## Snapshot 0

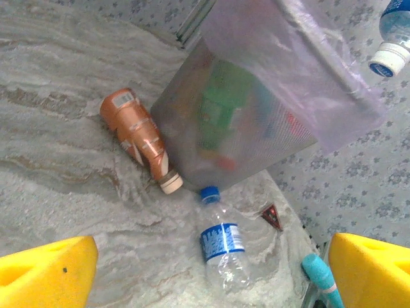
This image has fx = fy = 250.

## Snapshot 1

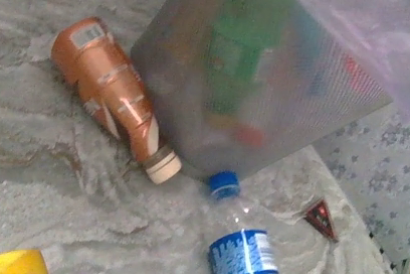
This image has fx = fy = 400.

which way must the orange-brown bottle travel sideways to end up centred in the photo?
right

